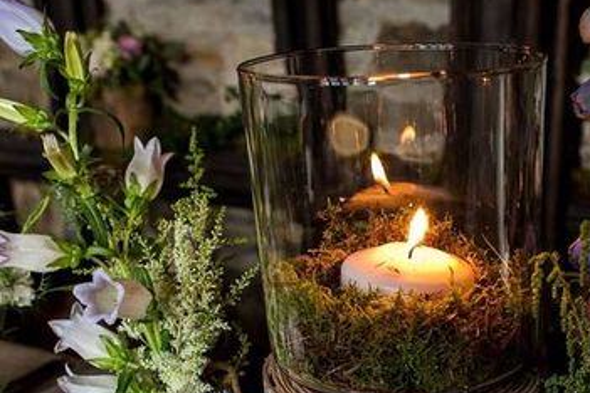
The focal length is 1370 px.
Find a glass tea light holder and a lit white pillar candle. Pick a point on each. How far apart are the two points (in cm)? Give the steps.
Glass tea light holder: at (397, 212), depth ≈ 78.7 cm
Lit white pillar candle: at (407, 266), depth ≈ 71.5 cm
Offset in the image plane ≈ 3.8 cm
Depth offset = 78.7 − 71.5 = 7.2 cm
Total distance = √(offset in the image plane² + depth offset²) = √(3.8² + 7.2²) = 8.1 cm
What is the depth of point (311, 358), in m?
0.734
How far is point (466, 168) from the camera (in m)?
0.759
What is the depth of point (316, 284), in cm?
73.2
